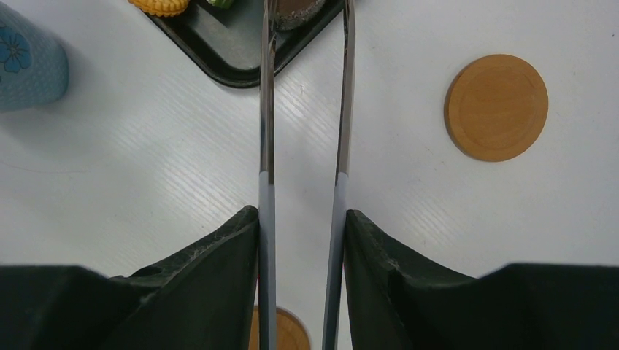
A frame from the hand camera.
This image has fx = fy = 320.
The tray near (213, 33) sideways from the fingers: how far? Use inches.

left 2.8 inches

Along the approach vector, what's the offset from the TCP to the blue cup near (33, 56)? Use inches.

3.7 inches

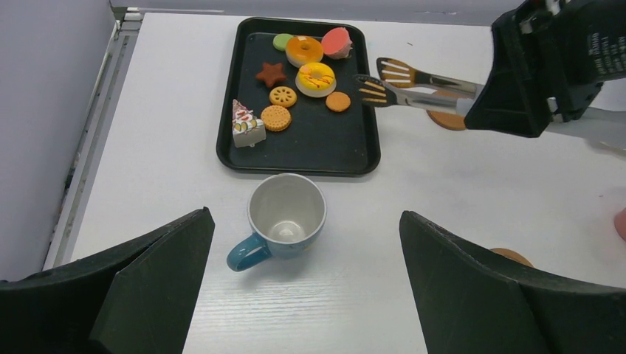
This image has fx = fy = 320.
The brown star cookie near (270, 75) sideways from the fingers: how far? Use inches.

left 3.1 inches

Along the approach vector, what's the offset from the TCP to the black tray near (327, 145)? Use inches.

10.9 inches

